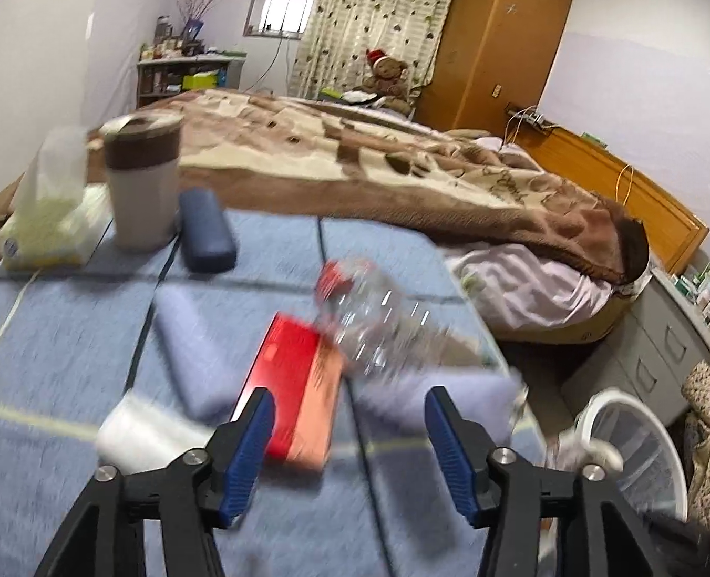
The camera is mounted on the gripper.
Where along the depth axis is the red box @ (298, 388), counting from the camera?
Estimated at 19.5 centimeters.
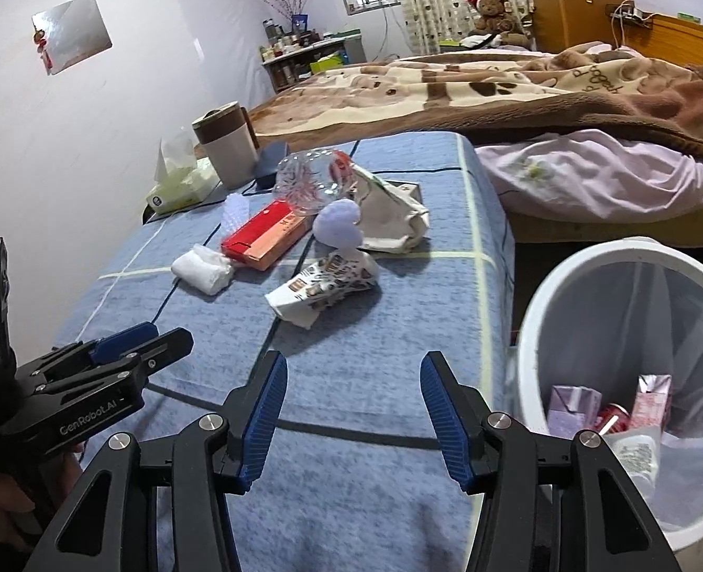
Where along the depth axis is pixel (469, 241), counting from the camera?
Estimated at 26.2 centimeters.
